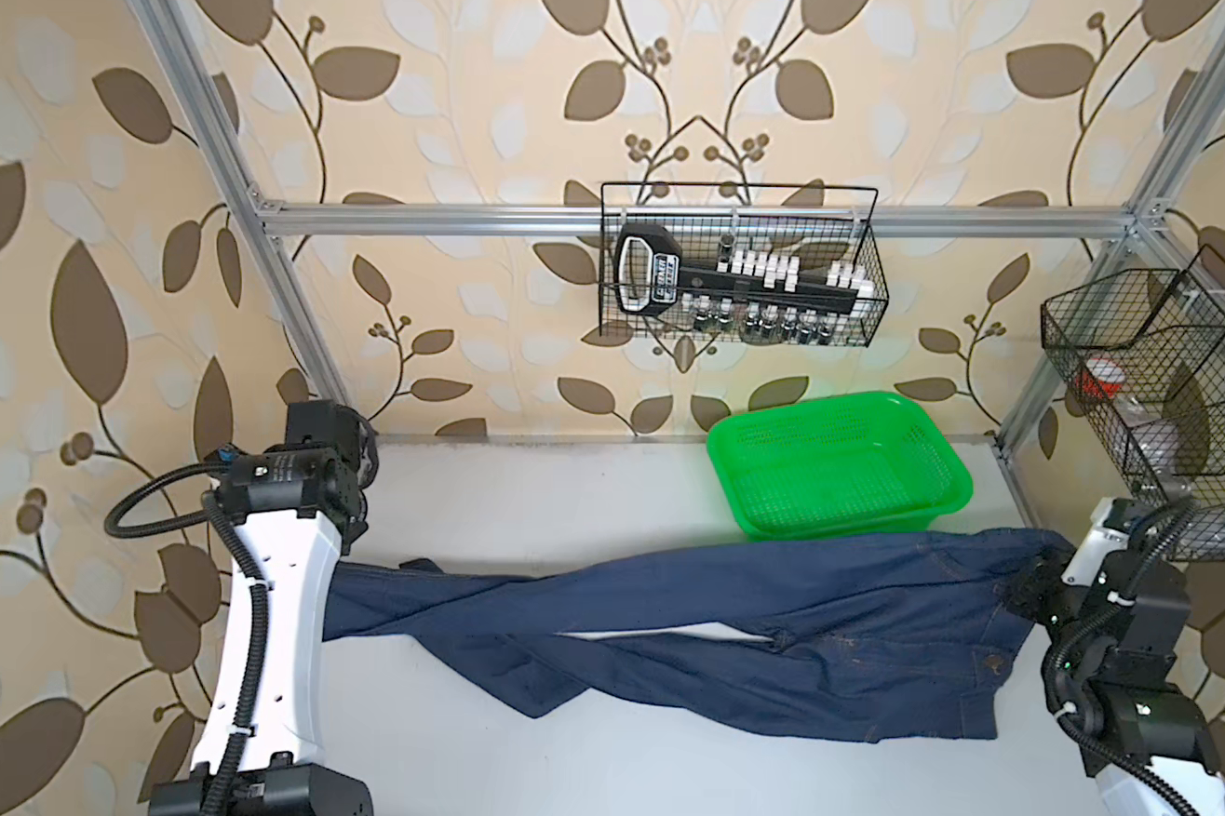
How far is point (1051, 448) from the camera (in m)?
1.166
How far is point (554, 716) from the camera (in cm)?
90.6
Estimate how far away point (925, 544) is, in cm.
78.7
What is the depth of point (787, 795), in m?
0.861
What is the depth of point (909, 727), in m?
0.868
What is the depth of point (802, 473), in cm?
118.1
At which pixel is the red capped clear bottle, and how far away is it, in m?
(1151, 439), 0.815 m
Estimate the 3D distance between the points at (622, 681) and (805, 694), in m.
0.240
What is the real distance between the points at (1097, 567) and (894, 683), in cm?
33.3
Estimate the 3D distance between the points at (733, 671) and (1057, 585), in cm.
40.2
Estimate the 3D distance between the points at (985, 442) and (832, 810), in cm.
73.4
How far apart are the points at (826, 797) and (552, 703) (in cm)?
37.1
